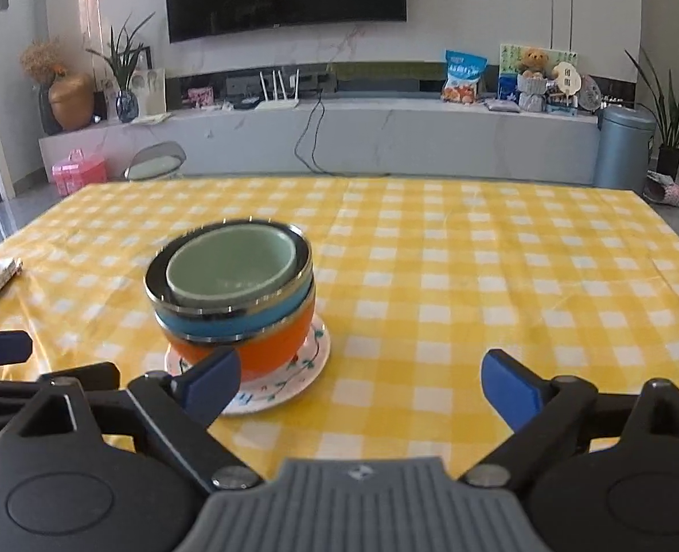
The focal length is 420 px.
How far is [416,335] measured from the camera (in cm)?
37.4

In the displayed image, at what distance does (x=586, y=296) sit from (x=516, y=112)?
1.48 m

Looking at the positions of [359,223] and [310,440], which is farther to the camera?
[359,223]

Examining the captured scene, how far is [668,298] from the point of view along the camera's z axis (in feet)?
1.23

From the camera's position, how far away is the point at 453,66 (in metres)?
1.68

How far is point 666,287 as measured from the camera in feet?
1.28

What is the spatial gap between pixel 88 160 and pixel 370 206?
6.303 feet

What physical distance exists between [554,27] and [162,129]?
1.89 m

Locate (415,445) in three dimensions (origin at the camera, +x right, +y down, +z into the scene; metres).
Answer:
(0.051, 0.117, 0.275)

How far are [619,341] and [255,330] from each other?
0.32 meters

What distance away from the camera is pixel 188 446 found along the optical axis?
0.219ft

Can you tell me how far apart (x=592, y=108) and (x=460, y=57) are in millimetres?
656

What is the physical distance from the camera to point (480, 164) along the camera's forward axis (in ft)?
5.60

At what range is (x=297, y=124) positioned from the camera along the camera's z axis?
5.729ft

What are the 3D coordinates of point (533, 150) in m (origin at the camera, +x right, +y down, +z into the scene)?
(0.816, -0.525, 1.620)

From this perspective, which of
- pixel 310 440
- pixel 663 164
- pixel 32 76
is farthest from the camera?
pixel 32 76

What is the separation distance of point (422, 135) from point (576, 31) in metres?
0.91

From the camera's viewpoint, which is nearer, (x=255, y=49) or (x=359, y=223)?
(x=359, y=223)

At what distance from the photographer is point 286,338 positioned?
27.4 cm

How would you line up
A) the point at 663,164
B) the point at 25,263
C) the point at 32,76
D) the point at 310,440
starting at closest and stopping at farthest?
the point at 310,440, the point at 25,263, the point at 663,164, the point at 32,76

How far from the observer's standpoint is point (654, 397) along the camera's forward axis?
7.0 centimetres

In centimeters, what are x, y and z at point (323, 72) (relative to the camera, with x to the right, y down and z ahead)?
(-8.1, -93.2, 181.3)

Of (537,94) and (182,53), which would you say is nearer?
(537,94)
